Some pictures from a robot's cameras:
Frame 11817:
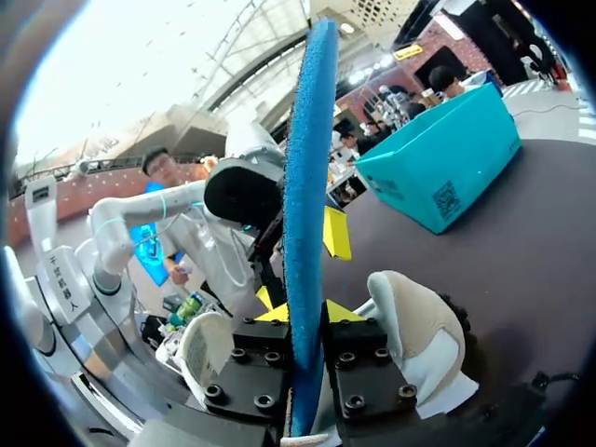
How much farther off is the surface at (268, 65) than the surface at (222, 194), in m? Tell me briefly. Depth difference is 4.19 m.
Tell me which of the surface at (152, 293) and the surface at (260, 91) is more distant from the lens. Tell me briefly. The surface at (260, 91) is further away.
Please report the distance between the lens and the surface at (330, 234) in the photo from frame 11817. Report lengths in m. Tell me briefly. 0.14 m from the camera.
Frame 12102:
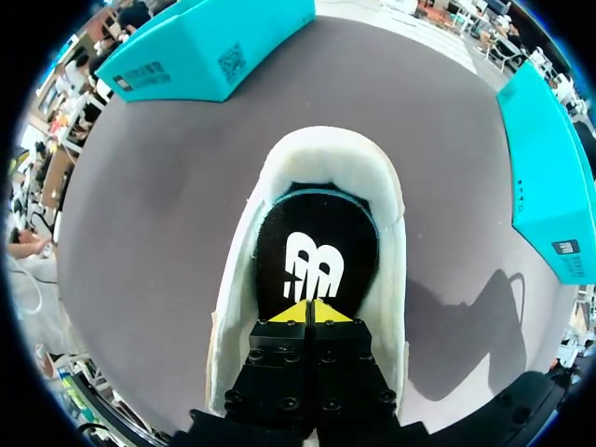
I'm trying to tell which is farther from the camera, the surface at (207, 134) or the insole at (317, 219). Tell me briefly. That would be the surface at (207, 134).
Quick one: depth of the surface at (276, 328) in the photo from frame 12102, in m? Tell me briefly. Roughly 0.07 m from the viewpoint.
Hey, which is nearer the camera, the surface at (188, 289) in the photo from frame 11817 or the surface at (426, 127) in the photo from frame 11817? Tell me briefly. The surface at (426, 127) in the photo from frame 11817, it seems.
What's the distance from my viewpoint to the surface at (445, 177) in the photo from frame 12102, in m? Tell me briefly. That's 0.17 m.
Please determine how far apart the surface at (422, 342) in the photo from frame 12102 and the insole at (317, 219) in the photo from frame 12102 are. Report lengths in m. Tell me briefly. Straight line: 0.17 m.
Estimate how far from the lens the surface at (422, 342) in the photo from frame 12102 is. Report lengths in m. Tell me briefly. 0.15 m, roughly.
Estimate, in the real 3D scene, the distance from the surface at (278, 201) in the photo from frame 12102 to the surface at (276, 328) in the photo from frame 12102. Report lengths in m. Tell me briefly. 0.05 m
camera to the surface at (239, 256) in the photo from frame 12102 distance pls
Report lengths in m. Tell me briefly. Looks like 0.08 m.
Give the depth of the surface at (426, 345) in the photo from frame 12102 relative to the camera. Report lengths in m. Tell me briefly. Depth: 0.15 m.
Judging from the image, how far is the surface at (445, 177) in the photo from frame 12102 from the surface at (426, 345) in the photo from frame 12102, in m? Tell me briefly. I get 0.18 m.
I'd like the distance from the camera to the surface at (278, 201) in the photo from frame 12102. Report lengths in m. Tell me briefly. Roughly 0.08 m.
